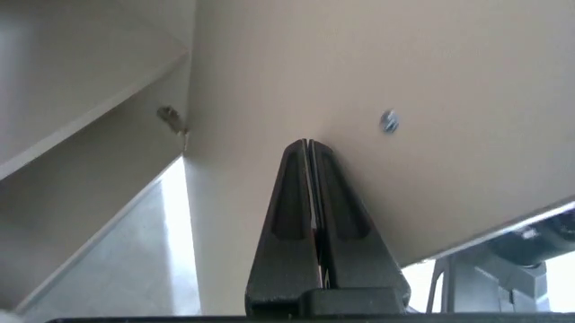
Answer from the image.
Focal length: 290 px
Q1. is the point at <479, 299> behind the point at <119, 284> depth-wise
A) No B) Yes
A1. A) No

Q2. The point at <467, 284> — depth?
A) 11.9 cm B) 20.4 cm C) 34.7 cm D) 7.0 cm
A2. C) 34.7 cm

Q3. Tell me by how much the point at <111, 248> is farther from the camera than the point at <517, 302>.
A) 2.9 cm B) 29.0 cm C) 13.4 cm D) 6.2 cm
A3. B) 29.0 cm

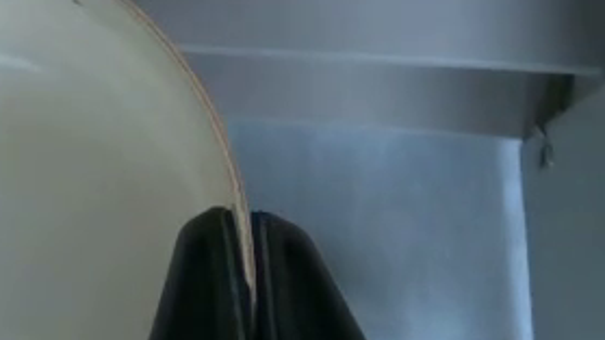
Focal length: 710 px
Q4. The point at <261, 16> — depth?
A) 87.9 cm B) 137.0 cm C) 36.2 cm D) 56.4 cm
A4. D) 56.4 cm

